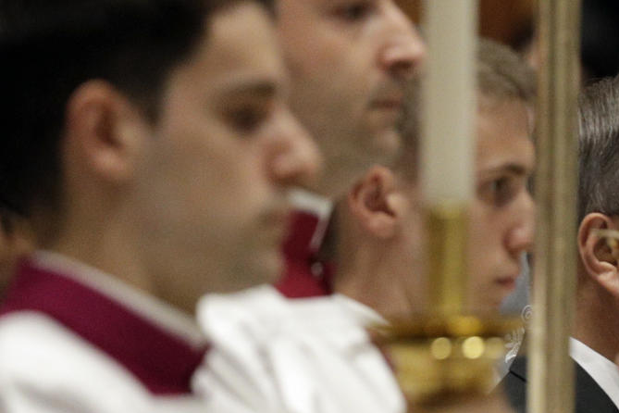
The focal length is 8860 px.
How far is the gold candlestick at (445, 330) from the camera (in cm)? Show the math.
Edge pixels: (426, 224), (497, 376)
Physical size ≈ 10.9 cm
Size in pixels = √((497 - 426)² + (376 - 224)²) = 168 px
Distance from the camera = focal length × physical size / size in pixels = 8860 × 10.9 / 168 = 574.8 cm
